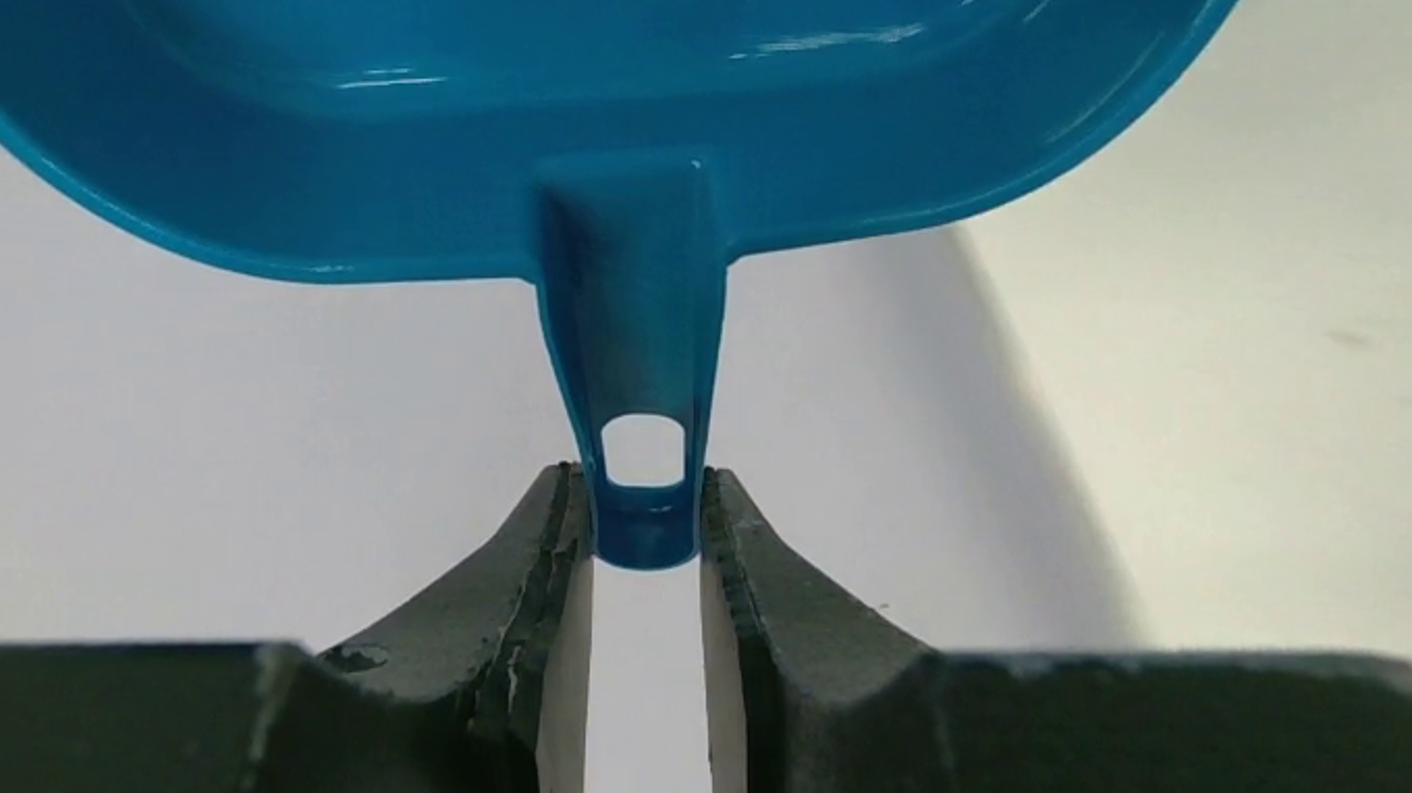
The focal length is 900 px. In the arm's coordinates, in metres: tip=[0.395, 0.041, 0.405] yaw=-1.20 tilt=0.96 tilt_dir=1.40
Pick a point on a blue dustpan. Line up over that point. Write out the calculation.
Blue dustpan: pixel (578, 79)
Where the gripper would land: (1405, 179)
Gap right in the picture: about 0.005 m (measured in the arm's xy plane; from this camera angle, the point appears left of the landing spot)
Gap up in the picture: about 0.068 m
Picture right, in the arm's axes = (cos(yaw), sin(yaw)) = (cos(-1.20), sin(-1.20)) = (0.362, -0.932)
Picture up, in the arm's axes = (-sin(yaw), cos(yaw)) = (0.932, 0.362)
Move = gap right * picture right + gap up * picture up = 0.005 * (0.362, -0.932) + 0.068 * (0.932, 0.362) = (0.065, 0.020) m
Goal = tip + move = (0.395, 0.041) + (0.065, 0.020) = (0.460, 0.061) m
Length of the move = sqrt(0.065^2 + 0.020^2) = 0.068 m
Lined up to begin with (within 0.02 m)? 0.068 >= 0.02, so no
